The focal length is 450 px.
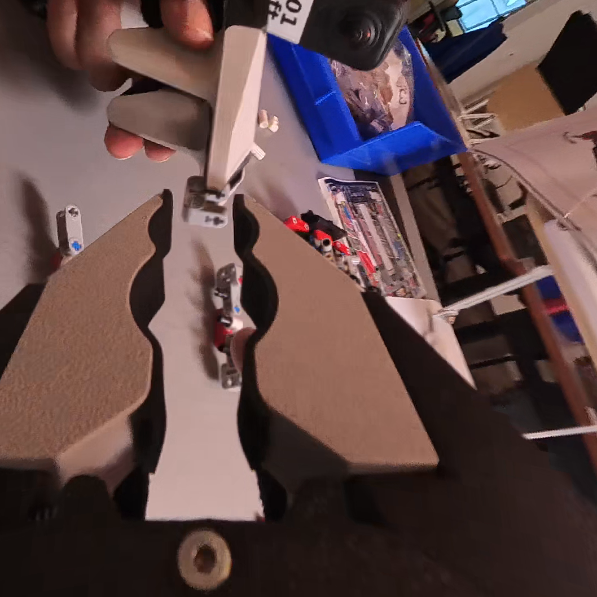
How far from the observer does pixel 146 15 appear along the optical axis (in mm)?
165

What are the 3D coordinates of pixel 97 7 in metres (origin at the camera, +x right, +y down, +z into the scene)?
(-0.089, -0.130, 0.173)

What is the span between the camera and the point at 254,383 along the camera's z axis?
77 mm

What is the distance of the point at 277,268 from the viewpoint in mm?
101

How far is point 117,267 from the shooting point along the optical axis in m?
0.094

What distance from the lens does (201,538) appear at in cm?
5.5

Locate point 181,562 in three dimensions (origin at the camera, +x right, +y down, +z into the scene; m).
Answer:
(-0.014, 0.028, 0.052)

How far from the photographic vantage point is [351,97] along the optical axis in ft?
1.618

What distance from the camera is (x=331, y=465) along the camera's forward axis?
7.0 cm

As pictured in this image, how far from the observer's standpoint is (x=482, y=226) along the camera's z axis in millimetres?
1866

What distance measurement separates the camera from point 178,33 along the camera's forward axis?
0.502 feet
